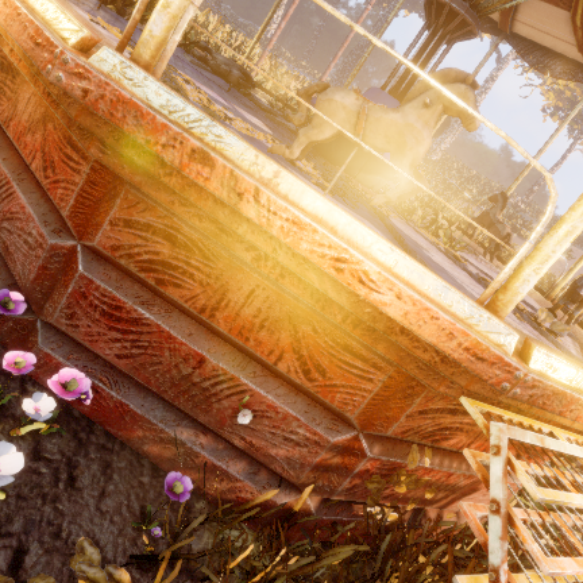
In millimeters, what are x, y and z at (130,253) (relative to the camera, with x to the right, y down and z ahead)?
(-811, -209, 2252)

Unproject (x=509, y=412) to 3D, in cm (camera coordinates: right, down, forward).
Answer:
(115, 62, 227)

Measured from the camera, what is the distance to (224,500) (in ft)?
8.75

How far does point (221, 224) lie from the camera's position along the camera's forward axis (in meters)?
1.96

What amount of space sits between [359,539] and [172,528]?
1227mm

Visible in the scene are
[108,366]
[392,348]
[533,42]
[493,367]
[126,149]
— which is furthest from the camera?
[533,42]

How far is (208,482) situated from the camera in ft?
8.68

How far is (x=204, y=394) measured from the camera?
246 centimetres

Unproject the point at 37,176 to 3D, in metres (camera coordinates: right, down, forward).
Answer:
(-1.42, -0.66, 2.48)

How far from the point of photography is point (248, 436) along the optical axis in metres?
2.50

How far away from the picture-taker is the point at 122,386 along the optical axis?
2574 mm

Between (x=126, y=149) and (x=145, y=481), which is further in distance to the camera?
(x=145, y=481)

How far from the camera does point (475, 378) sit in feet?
6.12

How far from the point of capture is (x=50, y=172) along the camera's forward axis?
2403 mm

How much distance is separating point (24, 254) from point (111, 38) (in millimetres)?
1535

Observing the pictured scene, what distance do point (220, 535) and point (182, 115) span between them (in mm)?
2211

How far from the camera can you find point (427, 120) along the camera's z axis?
2255mm

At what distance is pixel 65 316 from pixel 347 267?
165cm

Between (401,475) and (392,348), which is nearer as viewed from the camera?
(392,348)

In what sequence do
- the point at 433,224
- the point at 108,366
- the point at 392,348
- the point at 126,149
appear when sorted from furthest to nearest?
the point at 433,224 → the point at 108,366 → the point at 392,348 → the point at 126,149

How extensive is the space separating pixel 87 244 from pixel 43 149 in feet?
2.13

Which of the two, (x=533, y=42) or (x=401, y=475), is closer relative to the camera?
(x=401, y=475)

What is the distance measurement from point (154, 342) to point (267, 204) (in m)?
1.18
